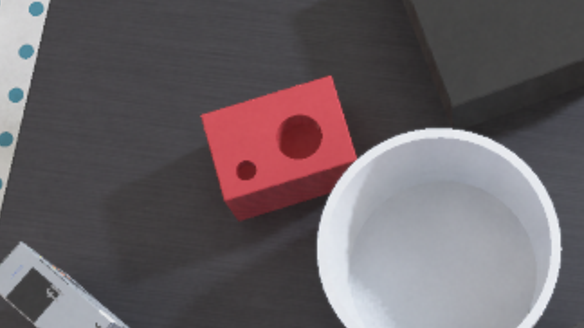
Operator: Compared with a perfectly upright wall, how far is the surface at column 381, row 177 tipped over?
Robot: About 4°.
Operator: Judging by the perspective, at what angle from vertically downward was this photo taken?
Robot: About 16°.
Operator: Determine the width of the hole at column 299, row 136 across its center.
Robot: About 2 centimeters.
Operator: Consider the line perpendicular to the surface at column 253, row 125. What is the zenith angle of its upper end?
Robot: About 0°.
